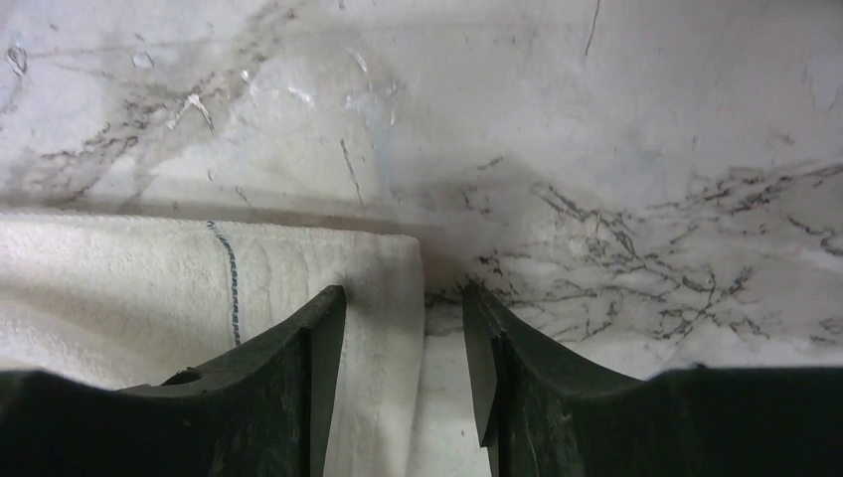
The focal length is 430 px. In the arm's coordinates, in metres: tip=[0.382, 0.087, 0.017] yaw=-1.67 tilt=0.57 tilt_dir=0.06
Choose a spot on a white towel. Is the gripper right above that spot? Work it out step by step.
White towel: pixel (132, 293)
Spot straight below the gripper: (405, 292)
Error right in the picture ~ -0.100 m
Error up in the picture ~ -0.003 m
Picture right, in the arm's axes = (cos(yaw), sin(yaw)) = (cos(-1.67), sin(-1.67)) = (-0.099, -0.995)
Picture up, in the arm's axes = (-sin(yaw), cos(yaw)) = (0.995, -0.099)
Move = error right * picture right + error up * picture up = -0.100 * (-0.099, -0.995) + (-0.003) * (0.995, -0.099) = (0.007, 0.100) m
Goal = tip + move = (0.382, 0.087) + (0.007, 0.100) = (0.389, 0.187) m
Length of the move = sqrt(0.007**2 + 0.100**2) = 0.100 m
Lined up (within 0.02 m)? 0.100 >= 0.02, so no
